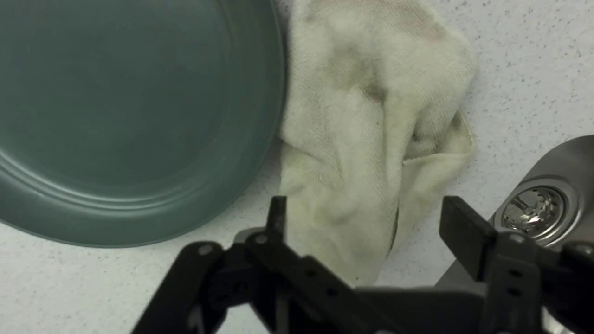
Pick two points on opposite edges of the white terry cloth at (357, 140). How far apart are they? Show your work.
True size ~ 13.6 cm
Endpoints: (282, 139), (473, 144)
Size in the image = sqrt((473 - 282)**2 + (144 - 139)**2) = 191 px
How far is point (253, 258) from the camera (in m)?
0.11
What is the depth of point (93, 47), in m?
0.22
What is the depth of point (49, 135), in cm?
24.2
